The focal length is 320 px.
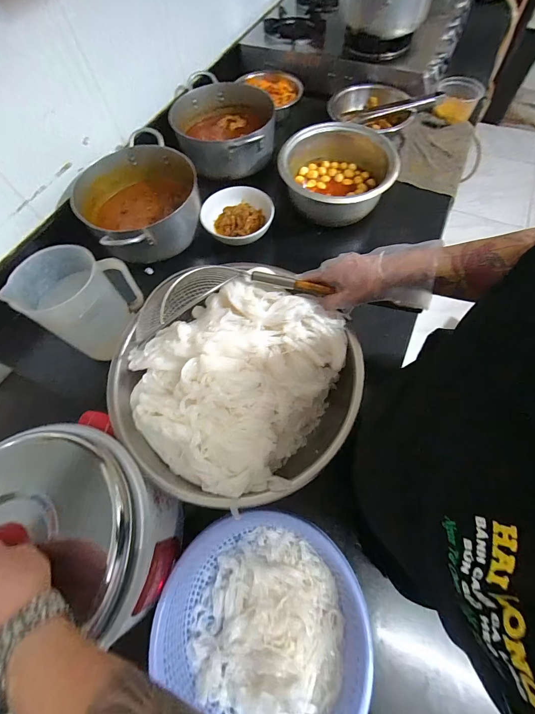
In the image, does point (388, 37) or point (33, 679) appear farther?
point (388, 37)

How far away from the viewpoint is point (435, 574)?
0.49 m

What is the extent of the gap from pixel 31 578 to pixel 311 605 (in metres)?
0.39

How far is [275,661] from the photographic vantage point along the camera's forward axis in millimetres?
479

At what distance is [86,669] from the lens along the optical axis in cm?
25.3

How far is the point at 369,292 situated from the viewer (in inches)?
18.39

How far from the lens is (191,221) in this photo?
70.4 cm

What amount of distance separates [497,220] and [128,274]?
200.7 centimetres

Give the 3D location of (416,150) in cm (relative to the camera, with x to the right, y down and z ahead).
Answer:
(43.1, -60.2, 85.3)

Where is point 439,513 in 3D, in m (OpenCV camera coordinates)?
(0.265, 0.232, 0.509)

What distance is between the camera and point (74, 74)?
60.2 centimetres

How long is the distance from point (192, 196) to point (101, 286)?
28.9 cm

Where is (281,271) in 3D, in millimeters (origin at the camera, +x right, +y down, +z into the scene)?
(27, -166, 581)

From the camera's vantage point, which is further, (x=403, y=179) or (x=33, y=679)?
(x=403, y=179)

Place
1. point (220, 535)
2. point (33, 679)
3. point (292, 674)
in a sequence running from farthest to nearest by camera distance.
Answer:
1. point (220, 535)
2. point (292, 674)
3. point (33, 679)

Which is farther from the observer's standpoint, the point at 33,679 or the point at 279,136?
the point at 279,136

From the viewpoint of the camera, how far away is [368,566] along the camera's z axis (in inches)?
23.97

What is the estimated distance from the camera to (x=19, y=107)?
557mm

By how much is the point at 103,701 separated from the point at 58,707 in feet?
0.09

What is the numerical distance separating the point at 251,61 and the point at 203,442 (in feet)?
3.88

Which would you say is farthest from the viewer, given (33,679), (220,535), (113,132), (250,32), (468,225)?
(468,225)

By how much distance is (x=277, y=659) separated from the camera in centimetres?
47.9

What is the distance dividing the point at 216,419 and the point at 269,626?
0.31 m
